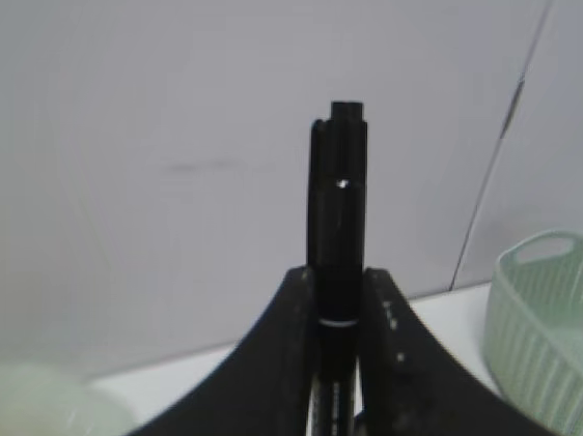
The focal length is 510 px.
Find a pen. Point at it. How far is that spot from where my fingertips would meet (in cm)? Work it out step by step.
Where the fingertips would meet: at (337, 320), depth ≈ 12.0 cm
Pen: at (338, 147), depth ≈ 10.5 cm
Forward = object depth - fingertip depth = 10.5 - 12.0 = -1.5 cm
Right of the fingertips ≈ 0.0 cm
Down from the fingertips ≈ -4.0 cm
Total distance = √(forward² + right² + down²) = √((-1.5)² + 0.0² + (-4.0)²) = 4.3 cm
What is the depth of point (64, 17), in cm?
26.6
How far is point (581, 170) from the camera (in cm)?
52.1
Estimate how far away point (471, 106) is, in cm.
41.6
